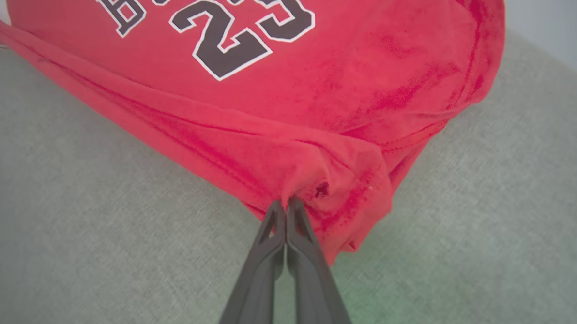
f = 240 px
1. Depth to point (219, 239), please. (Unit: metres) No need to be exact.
Roughly 0.13 m.
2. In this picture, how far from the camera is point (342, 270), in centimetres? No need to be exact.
Roughly 13 cm.
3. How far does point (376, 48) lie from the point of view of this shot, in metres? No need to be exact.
Roughly 0.15 m.
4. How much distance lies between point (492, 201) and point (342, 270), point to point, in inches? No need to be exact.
Roughly 4 in.
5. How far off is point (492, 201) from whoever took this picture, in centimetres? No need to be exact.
Roughly 14 cm.
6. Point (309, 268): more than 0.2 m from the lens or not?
No.
